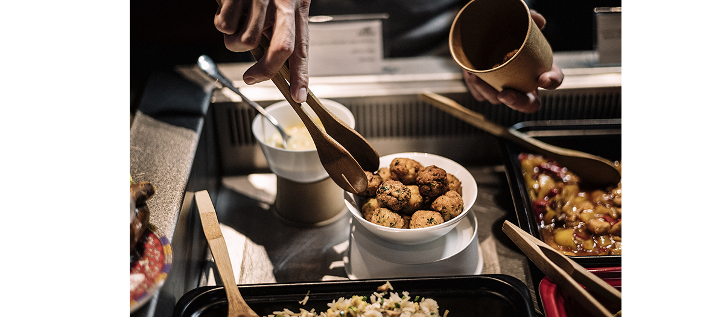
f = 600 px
ok so the black serving tray at (566, 139) and the wooden tongs at (333, 139), which one is further away from the camera in this shot
black serving tray
Determine the physical width of the wooden tongs at (333, 139). Measure in mm. Just the number.
41
In the real world, how wide is the white ceramic bowl at (428, 230) (mm)? Just the number.
132
Looking at this photo, what's the depth of the wooden serving utensil at (560, 154) (mm)? Just the number.
790
How far does the camera sit from the white ceramic bowl at (428, 230) (mm)? Just the number.
632
